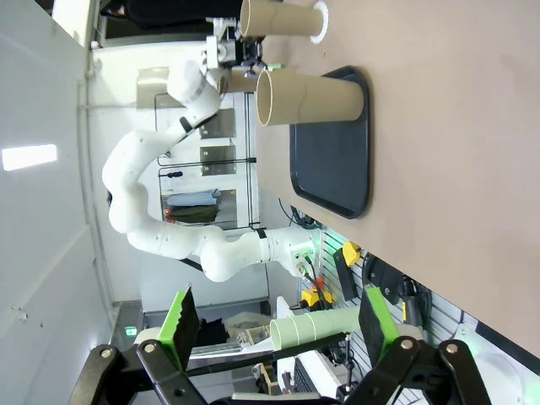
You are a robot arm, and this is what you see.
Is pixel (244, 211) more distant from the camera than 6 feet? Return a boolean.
true
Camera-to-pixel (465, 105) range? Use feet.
around 0.9 feet
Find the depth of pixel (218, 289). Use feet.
around 15.0 feet
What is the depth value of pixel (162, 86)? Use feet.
around 12.9 feet
